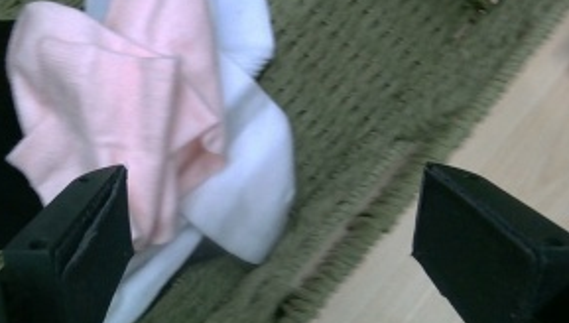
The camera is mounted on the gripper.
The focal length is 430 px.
In this image, the depth of the pale wooden worktop at (408, 304) is roughly 0.26 meters.
The range from the camera to the pink cloth at (121, 93) is 0.17 meters.
The estimated depth of the white cloth at (249, 164) from the camera is 0.23 meters.
The distance from the camera to the surface at (455, 237) is 0.09 meters.
The range from the camera to the surface at (50, 36) is 0.17 meters.
Along the camera's viewing axis, the surface at (146, 172) is 0.17 meters out.
